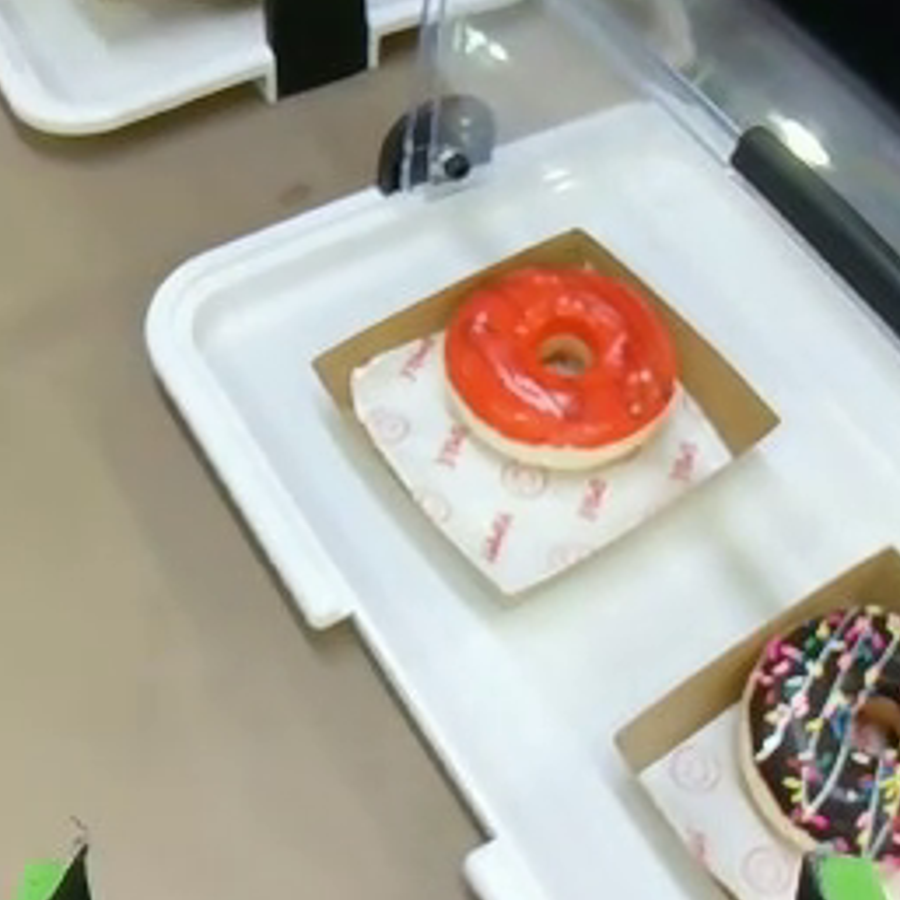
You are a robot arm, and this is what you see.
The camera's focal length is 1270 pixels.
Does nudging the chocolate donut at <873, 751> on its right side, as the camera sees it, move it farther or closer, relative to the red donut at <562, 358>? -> closer
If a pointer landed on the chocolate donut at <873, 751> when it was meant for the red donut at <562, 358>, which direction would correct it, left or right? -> left
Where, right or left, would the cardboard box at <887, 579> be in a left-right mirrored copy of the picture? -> left
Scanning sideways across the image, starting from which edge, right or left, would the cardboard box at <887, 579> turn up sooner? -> right
